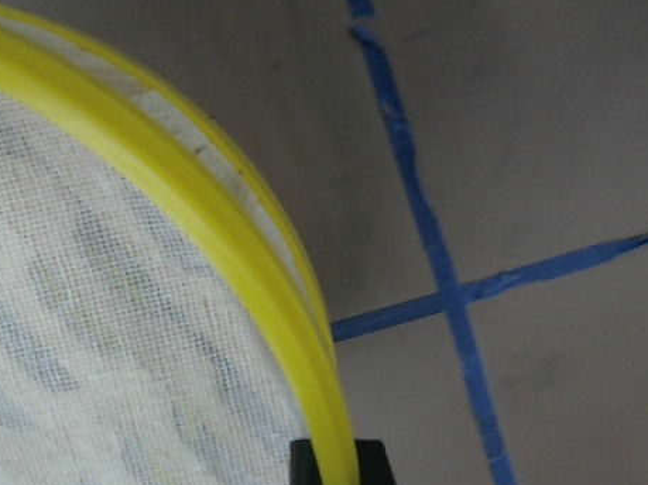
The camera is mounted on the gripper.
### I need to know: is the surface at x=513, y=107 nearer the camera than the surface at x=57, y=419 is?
no

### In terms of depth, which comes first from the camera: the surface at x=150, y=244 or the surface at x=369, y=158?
surface at x=150, y=244

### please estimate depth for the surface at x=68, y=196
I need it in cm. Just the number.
13.8

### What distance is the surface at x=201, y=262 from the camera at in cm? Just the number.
14.3

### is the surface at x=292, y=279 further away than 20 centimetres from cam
no

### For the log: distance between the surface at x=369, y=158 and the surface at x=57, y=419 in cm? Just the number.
18.5

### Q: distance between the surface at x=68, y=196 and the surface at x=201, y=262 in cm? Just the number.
3.2

